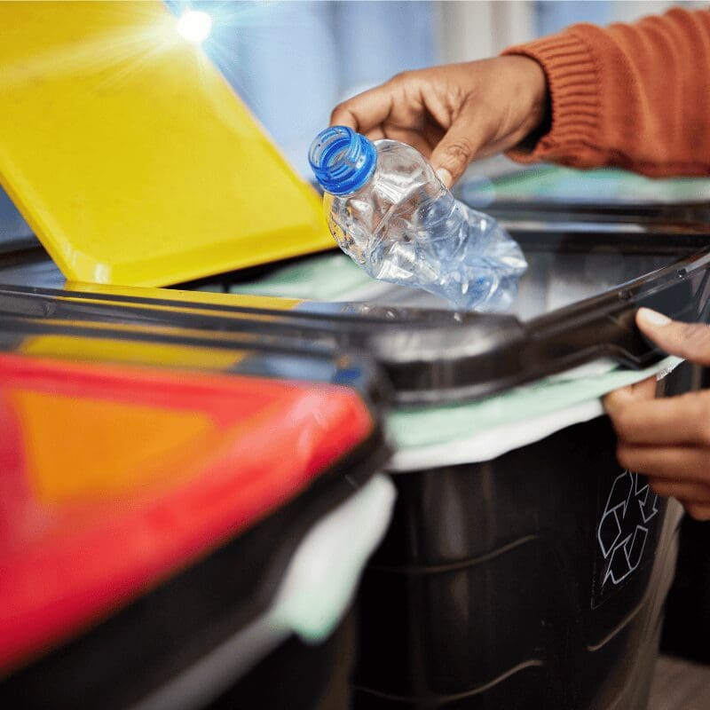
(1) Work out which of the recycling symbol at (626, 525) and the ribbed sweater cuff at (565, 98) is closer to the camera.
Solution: It's the recycling symbol.
